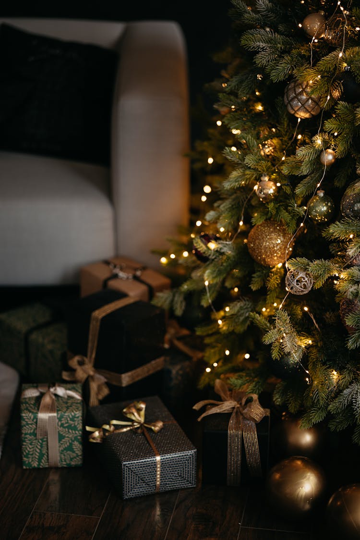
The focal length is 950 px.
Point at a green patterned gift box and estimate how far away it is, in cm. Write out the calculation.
Location: (52, 426)
Edge pixels: (51, 466), (53, 386)
Size in pixels = √((53 − 51)² + (466 − 386)²) = 80 px
Actual size ≈ 16.9 cm
Depth = focal length × actual size ÷ size in pixels = 950 × 16.9 ÷ 80 = 200.7 cm
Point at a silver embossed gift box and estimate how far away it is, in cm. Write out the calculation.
Location: (141, 447)
Edge pixels: (90, 408), (193, 486)
Size in pixels = √((193 − 90)² + (486 − 408)²) = 129 px
Actual size ≈ 26.7 cm
Depth = focal length × actual size ÷ size in pixels = 950 × 26.7 ÷ 129 = 196.6 cm
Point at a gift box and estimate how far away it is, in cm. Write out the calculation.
Location: (115, 345)
Edge pixels: (98, 292), (133, 397)
Size in pixels = √((133 − 98)² + (397 − 292)²) = 111 px
Actual size ≈ 24.9 cm
Depth = focal length × actual size ÷ size in pixels = 950 × 24.9 ÷ 111 = 213.1 cm
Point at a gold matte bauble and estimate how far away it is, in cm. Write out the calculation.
Location: (295, 486)
Edge pixels: (282, 515), (307, 458)
Size in pixels = √((307 − 282)² + (515 − 458)²) = 62 px
Actual size ≈ 12.1 cm
Depth = focal length × actual size ÷ size in pixels = 950 × 12.1 ÷ 62 = 185.4 cm
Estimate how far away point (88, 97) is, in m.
2.62
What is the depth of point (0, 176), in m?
2.55
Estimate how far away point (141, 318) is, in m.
2.11
